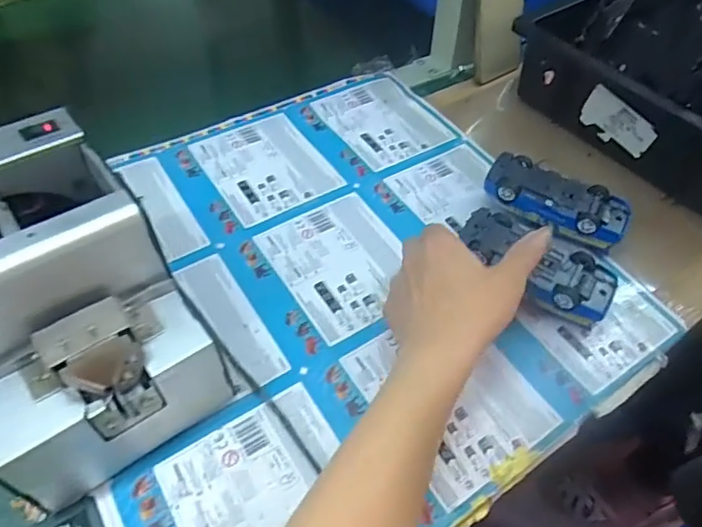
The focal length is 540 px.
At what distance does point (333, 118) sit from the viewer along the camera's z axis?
2.008 ft

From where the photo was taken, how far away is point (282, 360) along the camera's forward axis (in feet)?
1.375

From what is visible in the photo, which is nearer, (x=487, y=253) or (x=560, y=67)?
(x=487, y=253)

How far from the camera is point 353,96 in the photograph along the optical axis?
0.634 metres

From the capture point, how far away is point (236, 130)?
0.592 meters

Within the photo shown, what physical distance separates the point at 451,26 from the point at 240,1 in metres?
0.610

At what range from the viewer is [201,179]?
1.791 feet

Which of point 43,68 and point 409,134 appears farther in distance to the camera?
point 43,68

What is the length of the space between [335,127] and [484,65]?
7.91 inches

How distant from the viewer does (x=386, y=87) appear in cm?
64.9

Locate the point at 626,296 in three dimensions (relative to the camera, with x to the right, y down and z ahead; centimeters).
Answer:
(23.8, 2.9, 45.0)

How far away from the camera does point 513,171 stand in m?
0.489

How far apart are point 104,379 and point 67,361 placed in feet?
0.072

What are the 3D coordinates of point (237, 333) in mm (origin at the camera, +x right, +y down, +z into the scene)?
(-87, 54, 434)

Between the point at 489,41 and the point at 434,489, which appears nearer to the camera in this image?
the point at 434,489

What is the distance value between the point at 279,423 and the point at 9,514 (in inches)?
6.50

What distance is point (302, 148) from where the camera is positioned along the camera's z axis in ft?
1.883

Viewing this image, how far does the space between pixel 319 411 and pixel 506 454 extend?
0.133m

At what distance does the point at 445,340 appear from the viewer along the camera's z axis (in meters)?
0.327

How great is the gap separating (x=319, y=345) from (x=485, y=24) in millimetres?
425

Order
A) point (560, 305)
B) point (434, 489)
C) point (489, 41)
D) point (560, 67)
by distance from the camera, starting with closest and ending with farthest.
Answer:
point (434, 489), point (560, 305), point (560, 67), point (489, 41)

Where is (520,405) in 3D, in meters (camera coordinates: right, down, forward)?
(0.125, 0.104, 0.392)

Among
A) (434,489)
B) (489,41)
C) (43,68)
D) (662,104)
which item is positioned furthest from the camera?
(43,68)
